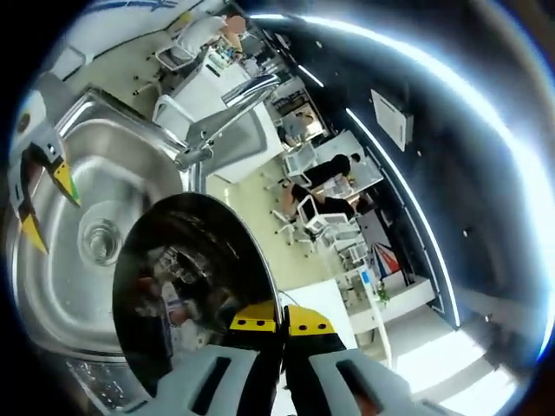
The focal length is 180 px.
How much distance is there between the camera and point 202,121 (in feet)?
2.844

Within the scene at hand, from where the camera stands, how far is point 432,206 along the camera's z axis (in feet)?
8.760

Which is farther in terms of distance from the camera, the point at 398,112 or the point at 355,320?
the point at 355,320

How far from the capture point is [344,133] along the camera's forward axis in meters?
4.401

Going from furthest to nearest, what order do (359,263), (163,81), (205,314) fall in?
(359,263), (163,81), (205,314)

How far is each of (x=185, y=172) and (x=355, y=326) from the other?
3.550 m

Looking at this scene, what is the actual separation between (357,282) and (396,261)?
1.655 metres

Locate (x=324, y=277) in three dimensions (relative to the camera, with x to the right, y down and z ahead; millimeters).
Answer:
(780, 1304, 3526)

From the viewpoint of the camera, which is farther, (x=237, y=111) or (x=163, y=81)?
(x=163, y=81)

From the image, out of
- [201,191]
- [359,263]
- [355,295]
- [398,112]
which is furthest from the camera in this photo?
[359,263]

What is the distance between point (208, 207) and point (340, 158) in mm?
3212

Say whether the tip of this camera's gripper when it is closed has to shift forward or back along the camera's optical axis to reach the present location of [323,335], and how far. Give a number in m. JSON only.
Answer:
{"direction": "back", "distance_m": 0.061}

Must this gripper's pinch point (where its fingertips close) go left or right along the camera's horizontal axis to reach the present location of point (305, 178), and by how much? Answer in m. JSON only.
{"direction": "right", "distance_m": 0.295}

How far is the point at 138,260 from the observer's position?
0.477ft

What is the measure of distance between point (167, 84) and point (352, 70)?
314.7 centimetres

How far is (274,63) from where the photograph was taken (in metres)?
4.158

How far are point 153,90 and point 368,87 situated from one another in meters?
3.367

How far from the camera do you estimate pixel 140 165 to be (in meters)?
0.353

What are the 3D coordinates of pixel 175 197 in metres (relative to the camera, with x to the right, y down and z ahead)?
(-0.099, -0.015, 0.143)

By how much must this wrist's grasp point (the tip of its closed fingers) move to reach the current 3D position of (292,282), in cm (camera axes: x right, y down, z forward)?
(7.5, 87.7, 225.4)

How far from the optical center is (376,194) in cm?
463.6

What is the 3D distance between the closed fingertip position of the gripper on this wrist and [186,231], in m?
0.113

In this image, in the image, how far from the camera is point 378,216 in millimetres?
4825

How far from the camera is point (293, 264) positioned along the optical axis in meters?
2.632

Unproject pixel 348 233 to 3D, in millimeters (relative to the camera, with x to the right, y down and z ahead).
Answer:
(1123, 361, 3200)

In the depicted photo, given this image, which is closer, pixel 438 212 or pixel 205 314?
pixel 205 314

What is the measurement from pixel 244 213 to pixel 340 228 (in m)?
1.717
